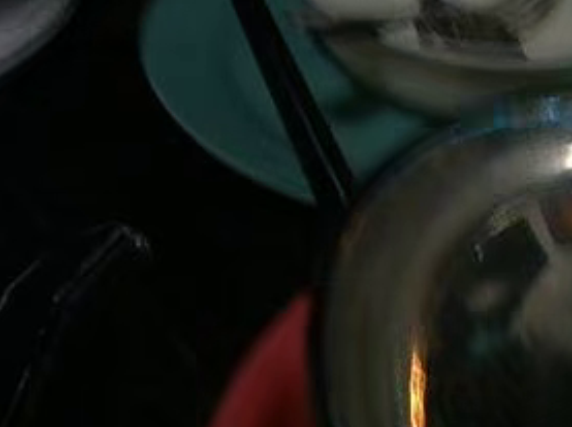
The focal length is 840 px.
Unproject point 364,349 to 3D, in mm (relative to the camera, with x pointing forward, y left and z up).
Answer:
(165, -15, -26)

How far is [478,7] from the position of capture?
14.41 inches

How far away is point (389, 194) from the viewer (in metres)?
0.191

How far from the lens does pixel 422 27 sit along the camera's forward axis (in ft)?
1.114

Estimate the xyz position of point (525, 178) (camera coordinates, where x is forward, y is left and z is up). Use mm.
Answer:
(191, -55, 8)

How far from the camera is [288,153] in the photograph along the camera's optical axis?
11.89 inches

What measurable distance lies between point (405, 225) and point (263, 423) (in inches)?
2.82

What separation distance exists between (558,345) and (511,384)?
1.3 centimetres

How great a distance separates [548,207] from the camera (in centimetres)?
18.7

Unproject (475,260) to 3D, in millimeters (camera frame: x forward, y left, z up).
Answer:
(182, -41, -10)

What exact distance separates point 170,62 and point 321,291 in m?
0.194

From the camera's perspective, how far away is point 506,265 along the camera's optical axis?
179 mm

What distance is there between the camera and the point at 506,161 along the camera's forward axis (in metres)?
0.193

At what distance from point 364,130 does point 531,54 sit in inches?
3.34

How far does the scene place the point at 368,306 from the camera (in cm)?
17.2

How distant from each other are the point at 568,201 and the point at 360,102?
15.5 centimetres

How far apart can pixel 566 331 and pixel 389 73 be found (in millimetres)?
153

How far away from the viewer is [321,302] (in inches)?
6.68
